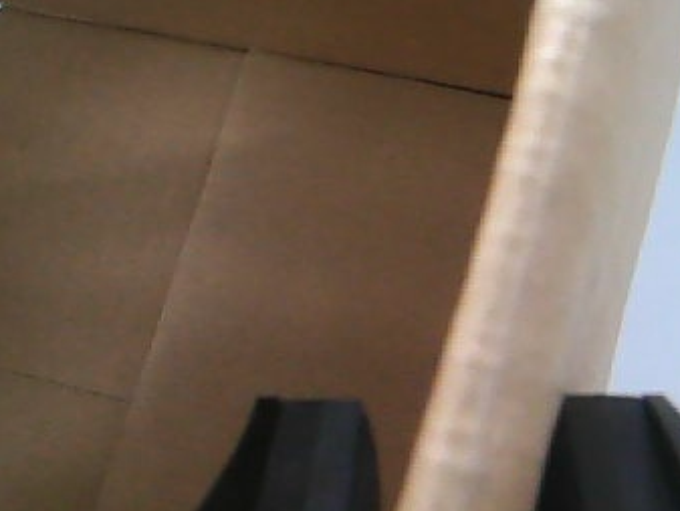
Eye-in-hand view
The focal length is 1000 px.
the spot at (198, 144) depth (from camera): 363 millimeters.
real distance the spot at (111, 505) to the spot at (515, 483): 265 millimeters.
viewer distance to the spot at (519, 465): 92 millimeters.
depth to the spot at (111, 505): 334 millimeters.
